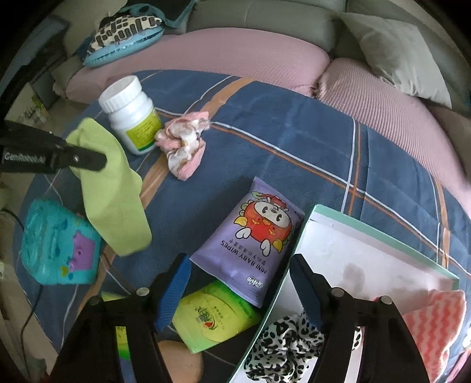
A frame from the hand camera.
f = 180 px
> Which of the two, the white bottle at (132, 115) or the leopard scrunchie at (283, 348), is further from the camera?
The white bottle.
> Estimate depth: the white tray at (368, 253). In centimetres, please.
14.5 centimetres.
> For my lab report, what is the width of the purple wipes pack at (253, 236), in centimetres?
5.4 centimetres.
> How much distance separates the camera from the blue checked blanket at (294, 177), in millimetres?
183 millimetres.
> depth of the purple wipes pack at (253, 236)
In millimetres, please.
132 millimetres.
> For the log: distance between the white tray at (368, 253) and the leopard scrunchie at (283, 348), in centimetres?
12.2 centimetres.
